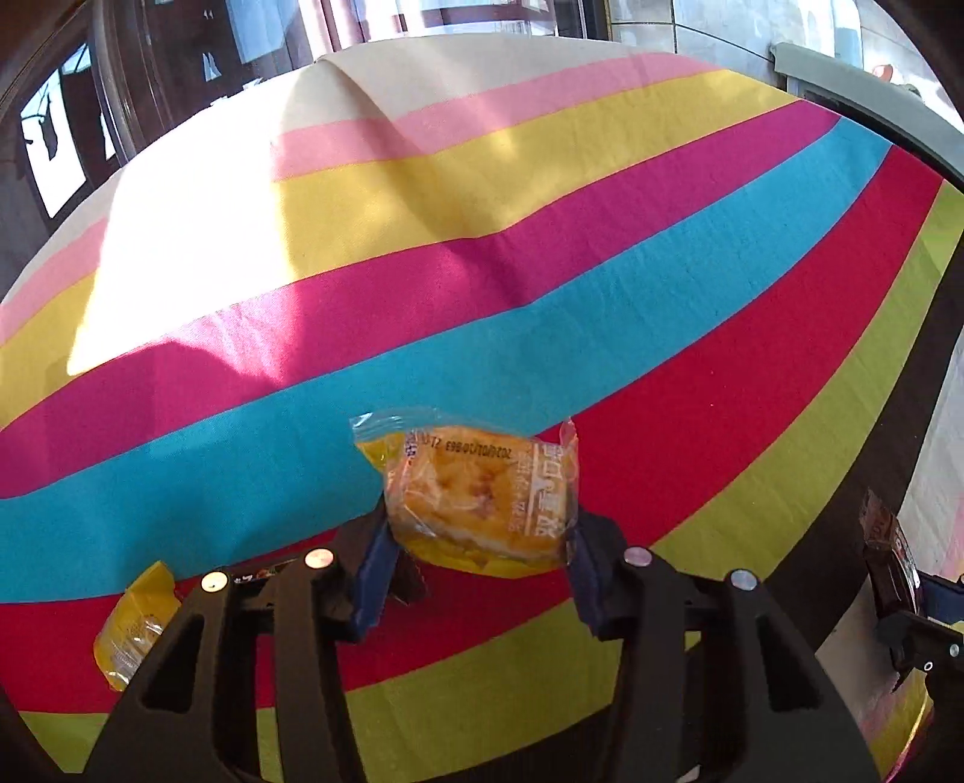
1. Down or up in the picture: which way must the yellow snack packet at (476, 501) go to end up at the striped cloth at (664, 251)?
Up
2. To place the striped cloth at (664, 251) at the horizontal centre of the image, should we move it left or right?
Left
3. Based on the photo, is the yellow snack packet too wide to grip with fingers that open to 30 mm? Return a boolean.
True
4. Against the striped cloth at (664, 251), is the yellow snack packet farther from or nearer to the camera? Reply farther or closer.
Closer
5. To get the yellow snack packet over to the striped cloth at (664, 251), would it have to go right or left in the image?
Right
